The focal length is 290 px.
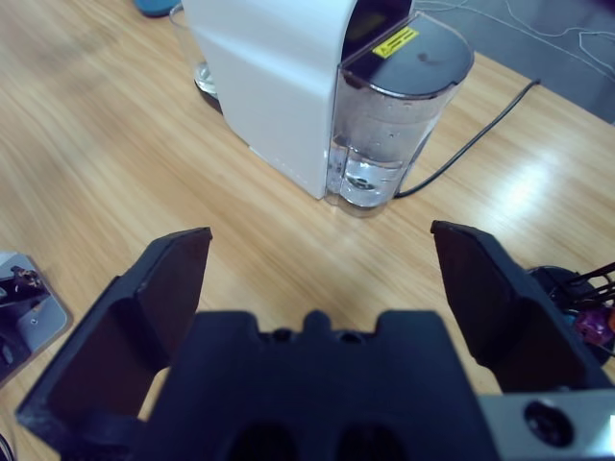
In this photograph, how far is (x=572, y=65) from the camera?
176.9 cm

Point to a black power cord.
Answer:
(480, 134)

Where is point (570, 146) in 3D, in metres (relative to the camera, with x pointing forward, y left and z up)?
(0.404, -0.368, 0.141)

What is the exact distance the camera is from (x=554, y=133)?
0.414 metres

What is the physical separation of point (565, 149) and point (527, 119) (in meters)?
0.069

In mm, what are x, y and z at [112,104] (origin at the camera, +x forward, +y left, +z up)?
(409, 294, 203)

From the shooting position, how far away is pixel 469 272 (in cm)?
9.3

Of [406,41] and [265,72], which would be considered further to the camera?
[265,72]

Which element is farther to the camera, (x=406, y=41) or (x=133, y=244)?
(x=133, y=244)

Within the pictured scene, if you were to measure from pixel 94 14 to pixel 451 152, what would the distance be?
67.9 cm

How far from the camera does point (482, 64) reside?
0.477m

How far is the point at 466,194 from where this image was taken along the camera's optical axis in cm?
36.1

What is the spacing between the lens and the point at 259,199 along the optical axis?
34.7 centimetres

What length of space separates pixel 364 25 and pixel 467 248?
208mm

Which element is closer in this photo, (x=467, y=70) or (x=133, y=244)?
(x=467, y=70)

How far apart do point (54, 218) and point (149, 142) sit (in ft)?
0.472

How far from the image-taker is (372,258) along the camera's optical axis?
0.319 metres

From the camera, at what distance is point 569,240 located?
1.108 feet

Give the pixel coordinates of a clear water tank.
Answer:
[394,126]
